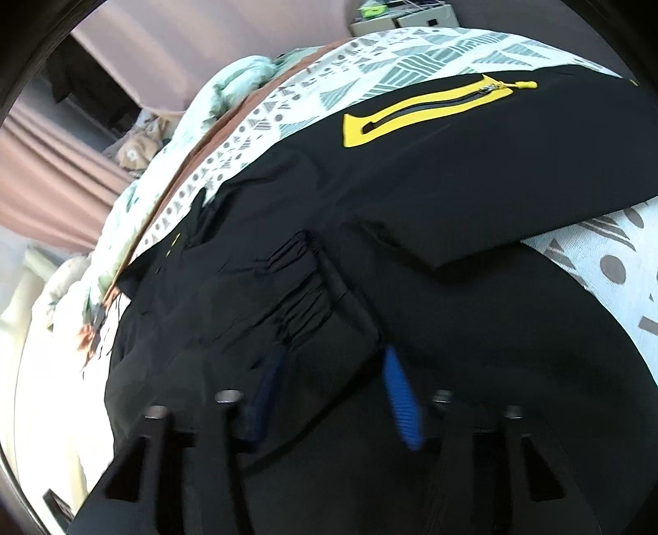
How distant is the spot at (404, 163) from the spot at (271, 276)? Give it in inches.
about 4.6 inches
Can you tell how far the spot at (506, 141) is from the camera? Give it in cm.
about 10.8 centimeters
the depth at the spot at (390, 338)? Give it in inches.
about 4.7 inches
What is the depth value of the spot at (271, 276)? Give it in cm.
about 17.2 centimeters
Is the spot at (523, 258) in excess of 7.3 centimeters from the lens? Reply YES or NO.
YES
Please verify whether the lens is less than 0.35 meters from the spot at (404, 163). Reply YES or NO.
YES
